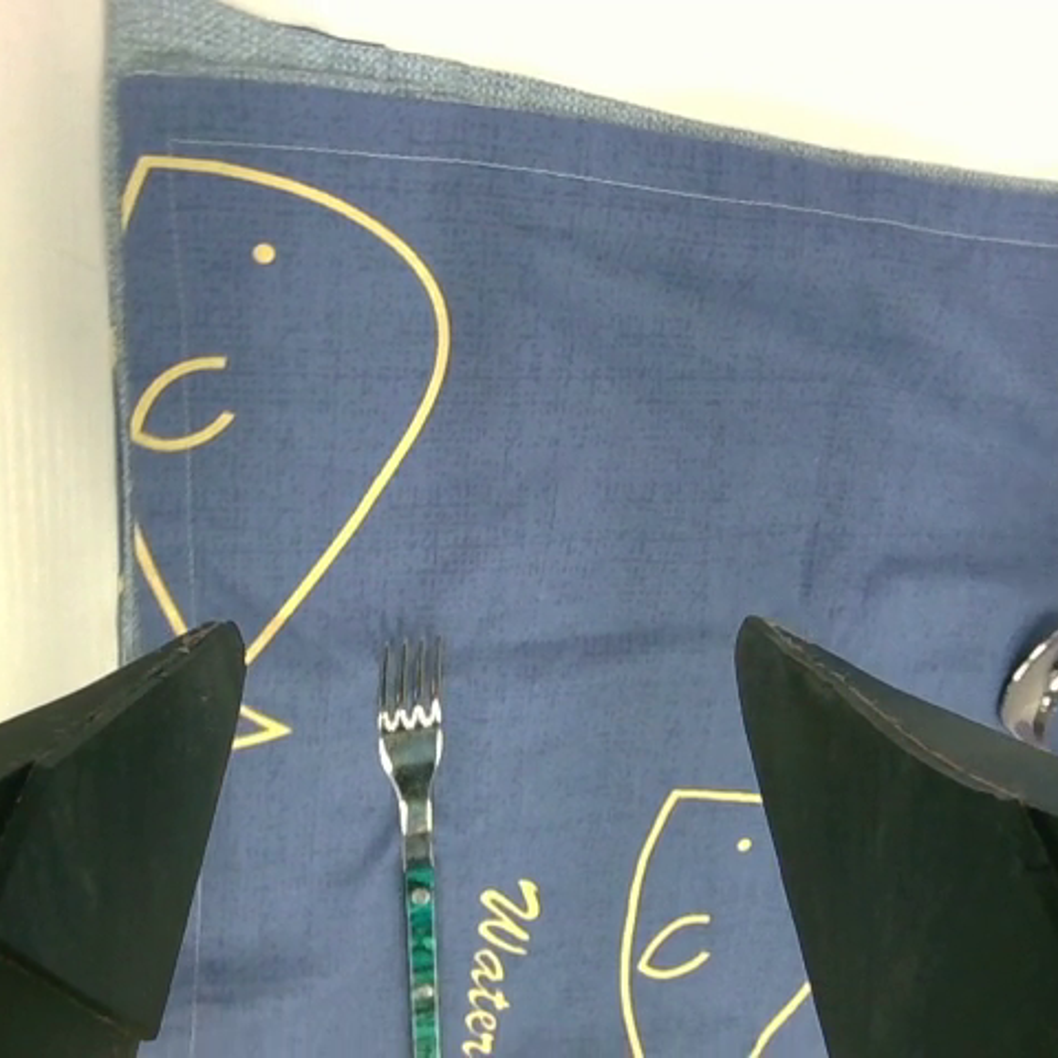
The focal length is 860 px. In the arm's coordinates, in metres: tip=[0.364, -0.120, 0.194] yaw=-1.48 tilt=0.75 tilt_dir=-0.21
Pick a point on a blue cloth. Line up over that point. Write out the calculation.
Blue cloth: pixel (721, 384)
Spot straight below the gripper: (368, 510)
Gap right in the image ~ 0.137 m
Gap up in the image ~ 0.045 m
Image right, in the arm's axes = (cos(yaw), sin(yaw)) = (cos(-1.48), sin(-1.48)) = (0.091, -0.996)
Image up, in the arm's axes = (-sin(yaw), cos(yaw)) = (0.996, 0.091)
Move = gap right * image right + gap up * image up = 0.137 * (0.091, -0.996) + 0.045 * (0.996, 0.091) = (0.057, -0.132) m
Target = tip + move = (0.364, -0.120) + (0.057, -0.132) = (0.421, -0.252) m
Distance to move = sqrt(0.057**2 + (-0.132)**2) = 0.144 m
Lined up before the move (within 0.02 m)? 0.144 >= 0.02, so no
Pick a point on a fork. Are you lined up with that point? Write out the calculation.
Fork: pixel (408, 710)
Spot straight below the gripper: (368, 510)
Gap right in the image ~ 0.013 m
Gap up in the image ~ -0.078 m
Image right, in the arm's axes = (cos(yaw), sin(yaw)) = (cos(-1.48), sin(-1.48)) = (0.091, -0.996)
Image up, in the arm's axes = (-sin(yaw), cos(yaw)) = (0.996, 0.091)
Move = gap right * image right + gap up * image up = 0.013 * (0.091, -0.996) + (-0.078) * (0.996, 0.091) = (-0.077, -0.020) m
Target = tip + move = (0.364, -0.120) + (-0.077, -0.020) = (0.287, -0.140) m
Distance to move = sqrt((-0.077)**2 + (-0.020)**2) = 0.080 m
Lined up (within 0.02 m)? 0.080 >= 0.02, so no
